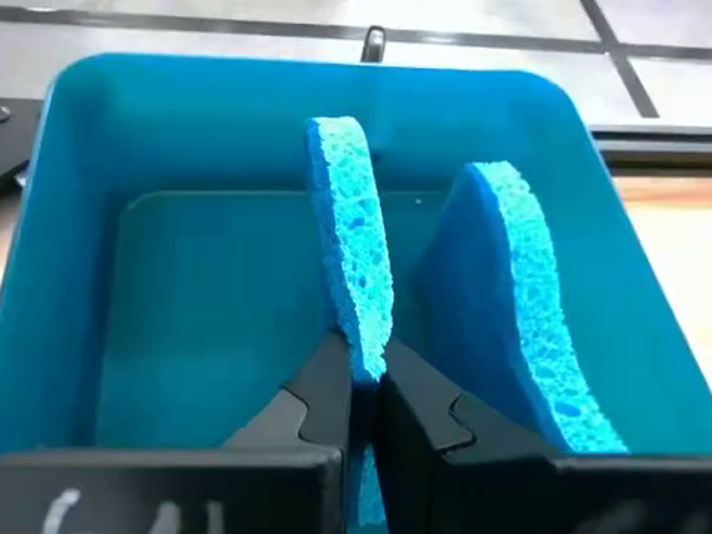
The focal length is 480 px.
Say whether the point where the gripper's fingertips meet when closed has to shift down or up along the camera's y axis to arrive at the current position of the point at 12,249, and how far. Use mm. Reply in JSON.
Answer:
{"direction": "up", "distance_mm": 24}

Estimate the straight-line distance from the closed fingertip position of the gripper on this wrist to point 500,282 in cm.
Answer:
5.3

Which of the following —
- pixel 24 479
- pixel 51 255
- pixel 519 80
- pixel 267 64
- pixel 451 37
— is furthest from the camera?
pixel 451 37

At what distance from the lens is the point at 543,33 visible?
6.224 ft

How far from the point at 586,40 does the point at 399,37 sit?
0.761 m

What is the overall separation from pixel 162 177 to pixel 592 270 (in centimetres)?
17.3

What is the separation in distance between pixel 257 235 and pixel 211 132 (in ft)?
0.153

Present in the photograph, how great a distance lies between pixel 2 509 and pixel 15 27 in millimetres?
1892

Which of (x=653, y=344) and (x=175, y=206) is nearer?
(x=653, y=344)

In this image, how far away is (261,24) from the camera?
1633 mm

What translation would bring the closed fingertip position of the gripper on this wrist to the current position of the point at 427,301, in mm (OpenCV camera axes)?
(26, -6, 85)

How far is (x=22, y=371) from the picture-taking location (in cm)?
11.9

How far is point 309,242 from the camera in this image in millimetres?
212

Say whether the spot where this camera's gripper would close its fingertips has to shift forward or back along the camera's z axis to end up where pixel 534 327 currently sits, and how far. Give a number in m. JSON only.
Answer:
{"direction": "forward", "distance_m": 0.024}

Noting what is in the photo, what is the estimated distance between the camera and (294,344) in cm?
18.7

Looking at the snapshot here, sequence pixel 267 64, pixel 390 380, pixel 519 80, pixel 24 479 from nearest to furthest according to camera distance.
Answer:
pixel 24 479, pixel 390 380, pixel 267 64, pixel 519 80

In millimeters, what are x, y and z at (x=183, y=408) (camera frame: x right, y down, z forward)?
(-62, 51, 166)

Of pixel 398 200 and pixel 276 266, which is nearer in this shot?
pixel 276 266

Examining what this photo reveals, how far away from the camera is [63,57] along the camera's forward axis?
1396mm

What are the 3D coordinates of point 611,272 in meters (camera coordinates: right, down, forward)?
(0.083, 0.002, 0.163)

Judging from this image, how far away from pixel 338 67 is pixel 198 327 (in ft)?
0.362

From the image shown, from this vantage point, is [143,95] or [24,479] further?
[143,95]

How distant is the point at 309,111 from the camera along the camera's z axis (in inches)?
7.38

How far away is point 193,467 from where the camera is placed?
34mm

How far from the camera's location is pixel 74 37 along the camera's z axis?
144.4cm

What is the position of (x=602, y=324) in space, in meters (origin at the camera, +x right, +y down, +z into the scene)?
(0.081, 0.019, 0.165)

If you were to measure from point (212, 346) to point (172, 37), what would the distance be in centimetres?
164.6
